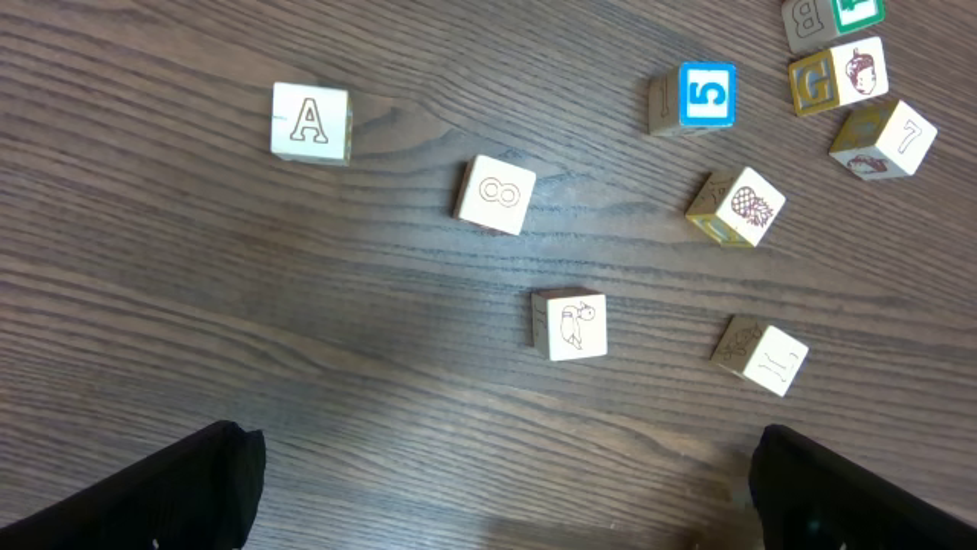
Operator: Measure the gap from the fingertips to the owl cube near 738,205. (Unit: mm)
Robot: 212
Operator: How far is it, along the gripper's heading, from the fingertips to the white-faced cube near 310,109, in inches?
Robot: 5.8
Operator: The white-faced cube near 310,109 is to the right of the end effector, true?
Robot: no
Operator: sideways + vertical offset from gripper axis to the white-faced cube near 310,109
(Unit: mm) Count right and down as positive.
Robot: -76, -44
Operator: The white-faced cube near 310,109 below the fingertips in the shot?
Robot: no
